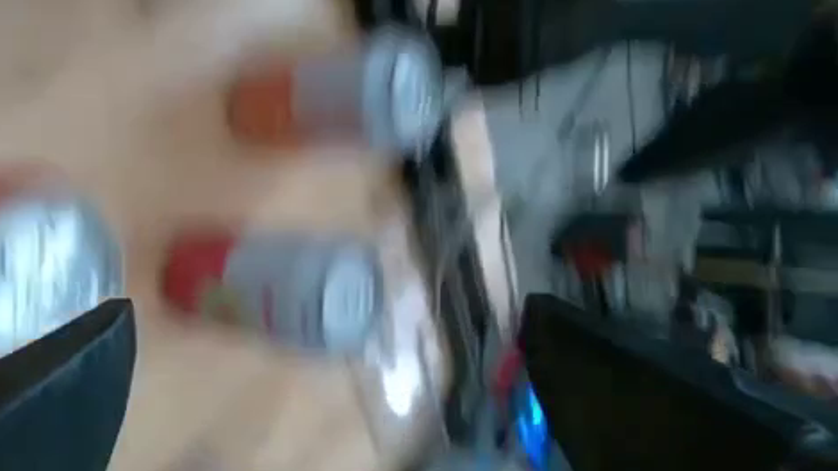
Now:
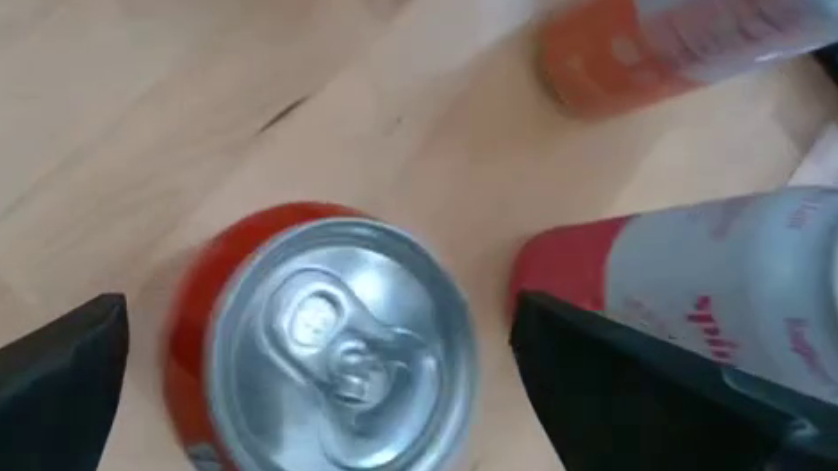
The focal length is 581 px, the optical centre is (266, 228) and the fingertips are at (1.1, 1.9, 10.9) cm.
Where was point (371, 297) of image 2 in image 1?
[66, 242]
